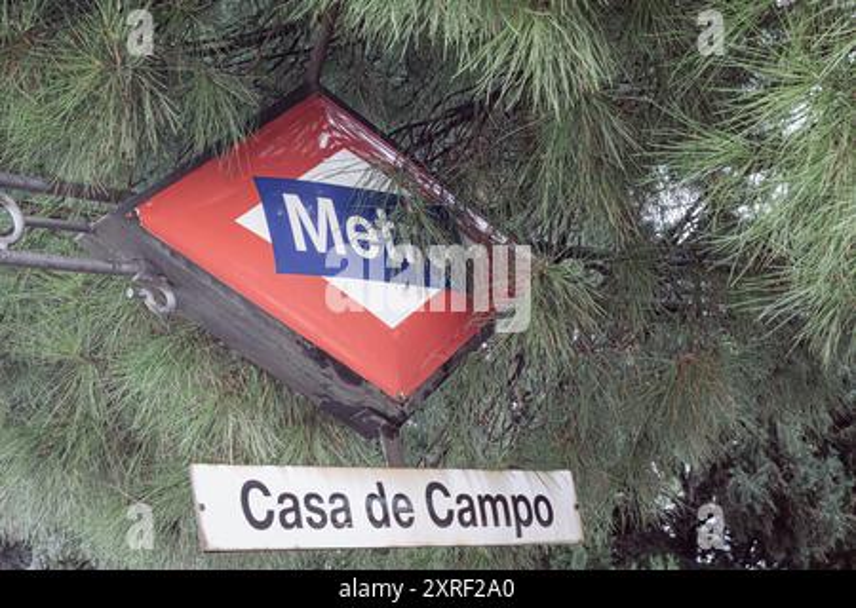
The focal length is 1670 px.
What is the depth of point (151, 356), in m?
4.994
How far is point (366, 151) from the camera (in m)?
4.746
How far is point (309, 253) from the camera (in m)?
4.461
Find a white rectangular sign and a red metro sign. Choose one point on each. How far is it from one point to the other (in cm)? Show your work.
White rectangular sign: at (381, 508), depth ≈ 419.4 cm
Red metro sign: at (305, 259), depth ≈ 445.4 cm
Difference across the image ≈ 66.7 cm
Depth difference = 445.4 − 419.4 = 26.0 cm
Total distance = √(difference across the image² + depth difference²) = √(66.7² + 26.0²) = 71.6 cm
